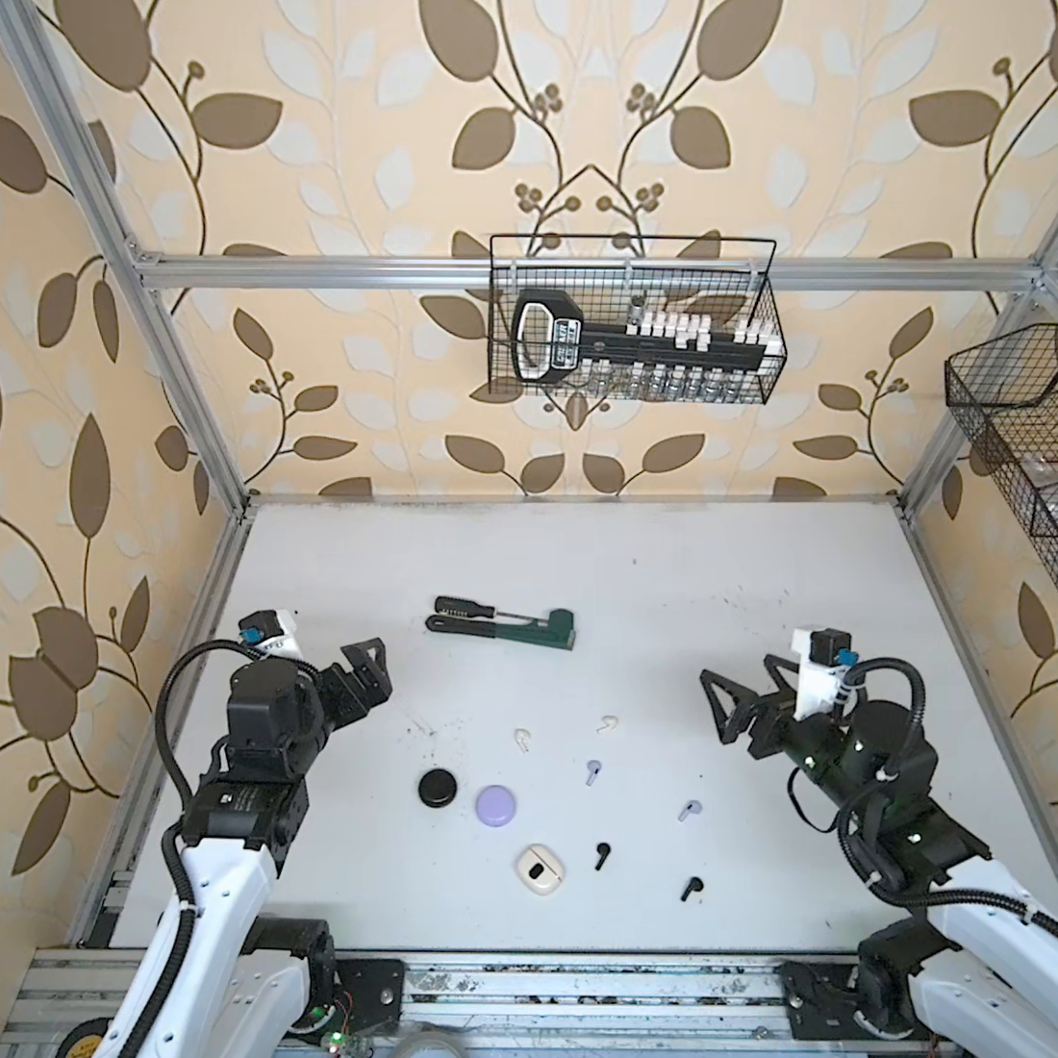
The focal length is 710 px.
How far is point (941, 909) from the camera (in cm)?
56.3
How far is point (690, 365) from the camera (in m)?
0.877
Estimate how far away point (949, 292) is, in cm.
97.1
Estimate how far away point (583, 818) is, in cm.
88.3
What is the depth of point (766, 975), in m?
0.776
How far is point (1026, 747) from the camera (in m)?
0.983
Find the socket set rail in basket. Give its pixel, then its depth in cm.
(653, 350), 84.6 cm
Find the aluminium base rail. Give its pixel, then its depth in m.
(437, 996), 0.768 m
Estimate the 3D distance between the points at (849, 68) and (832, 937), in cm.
96.2
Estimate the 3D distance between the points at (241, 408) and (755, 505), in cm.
86.7
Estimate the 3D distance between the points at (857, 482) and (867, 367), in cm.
23.8
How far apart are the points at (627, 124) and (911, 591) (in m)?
0.788
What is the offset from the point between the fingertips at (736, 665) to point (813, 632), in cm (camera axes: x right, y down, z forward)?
4.4, -4.6, -10.6
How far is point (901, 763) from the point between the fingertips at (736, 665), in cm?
23.4
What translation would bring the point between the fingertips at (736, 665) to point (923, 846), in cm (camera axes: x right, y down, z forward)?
9.9, 12.6, -19.9
